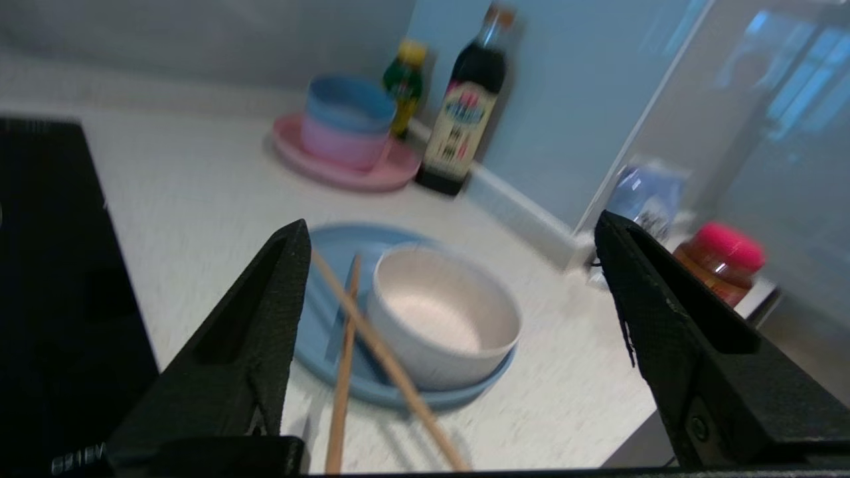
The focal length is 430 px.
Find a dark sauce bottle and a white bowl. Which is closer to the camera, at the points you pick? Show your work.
Dark sauce bottle: at (479, 70), depth ≈ 53.6 cm
White bowl: at (441, 309), depth ≈ 37.5 cm
Comparison: 37.5 < 53.6
Answer: white bowl
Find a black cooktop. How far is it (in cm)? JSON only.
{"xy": [78, 366], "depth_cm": 22.8}
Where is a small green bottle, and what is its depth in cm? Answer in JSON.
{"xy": [402, 75], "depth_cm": 66.4}
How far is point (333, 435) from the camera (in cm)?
23.3
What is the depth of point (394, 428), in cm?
27.0
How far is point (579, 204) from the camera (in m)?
0.524
